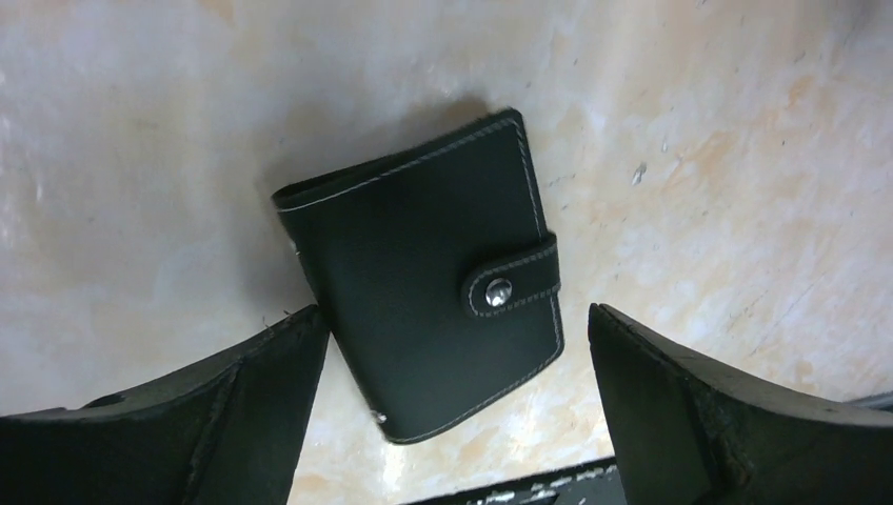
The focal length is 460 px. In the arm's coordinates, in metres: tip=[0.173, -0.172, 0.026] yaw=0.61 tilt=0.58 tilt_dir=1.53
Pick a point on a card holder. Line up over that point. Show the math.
Card holder: pixel (425, 244)
Spot straight below the gripper: (454, 311)
Error right in the image ≈ -0.009 m
Error up in the image ≈ 0.026 m
Image right, in the arm's axes = (cos(yaw), sin(yaw)) = (cos(0.61), sin(0.61)) = (0.820, 0.573)
Image up, in the arm's axes = (-sin(yaw), cos(yaw)) = (-0.573, 0.820)
Move = error right · image right + error up · image up = -0.009 · (0.820, 0.573) + 0.026 · (-0.573, 0.820) = (-0.022, 0.016) m
New position = tip + move = (0.173, -0.172) + (-0.022, 0.016) = (0.151, -0.156) m
Distance to move = √((-0.022)² + 0.016²) = 0.027 m
Lined up before the move (within 0.02 m)? 0.027 ≥ 0.02, so no
